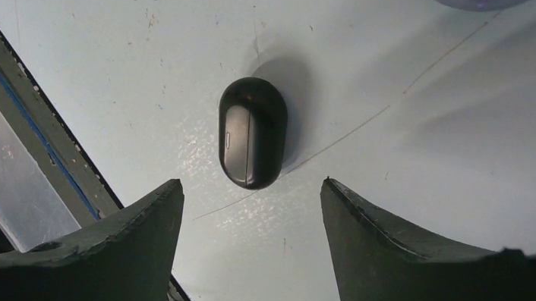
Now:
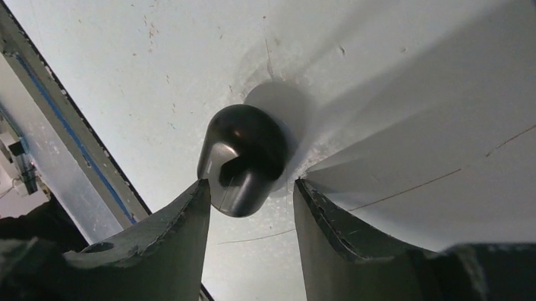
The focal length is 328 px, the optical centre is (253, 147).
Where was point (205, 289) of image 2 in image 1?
[173, 278]
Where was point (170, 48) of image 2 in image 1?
[168, 35]
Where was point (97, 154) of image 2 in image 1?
[66, 150]
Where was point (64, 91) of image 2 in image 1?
[36, 87]
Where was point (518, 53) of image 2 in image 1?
[416, 23]
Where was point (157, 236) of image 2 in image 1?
on the gripper
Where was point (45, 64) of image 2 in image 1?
[18, 60]
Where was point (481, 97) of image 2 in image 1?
[399, 53]
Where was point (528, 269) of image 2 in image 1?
on the gripper
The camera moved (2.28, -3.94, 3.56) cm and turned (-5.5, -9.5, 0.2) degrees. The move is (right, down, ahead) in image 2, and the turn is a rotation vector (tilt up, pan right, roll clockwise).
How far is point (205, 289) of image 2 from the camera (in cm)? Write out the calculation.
Same point in image 1: (173, 278)
Lens distortion: small
Corrected for the turn = (173, 278) rotated by (5.5, 9.5, -0.2) degrees = (231, 240)
Shift in y = 240 - 289 = -49 px
Pixels from centre = 240 - 147 = 93 px
Depth = (focal length · move down - pixels from centre · move ahead) / shift = (328 · (-3.94) - 93 · 3.56) / (-49) = (-1292.32 - 331.08) / (-49) = -1623.4 / (-49) = 33.1 cm
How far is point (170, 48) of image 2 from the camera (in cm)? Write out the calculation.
Same point in image 1: (168, 35)
Lens distortion: small
Corrected for the turn = (168, 35) rotated by (5.5, 9.5, -0.2) degrees = (222, 3)
Shift in x = 222 - 170 = 52 px
Pixels from centre = 222 - 253 = -31 px
Depth = (focal length · move right - pixels from centre · move ahead) / shift = (328 · 2.28 - (-31) · 3.56) / 52 = (747.84 - (-110.36)) / 52 = 858.2 / 52 = 16.5 cm
